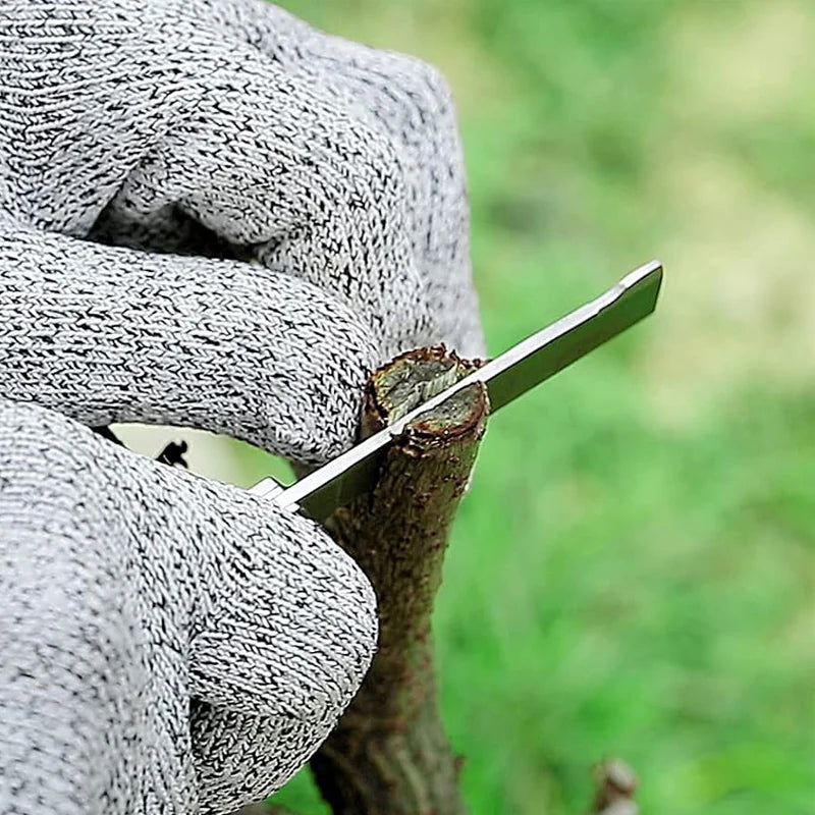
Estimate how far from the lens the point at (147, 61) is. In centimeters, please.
Around 23.9 centimeters
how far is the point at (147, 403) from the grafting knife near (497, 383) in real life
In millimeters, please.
Around 42 millimeters
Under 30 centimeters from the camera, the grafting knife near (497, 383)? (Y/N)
Y
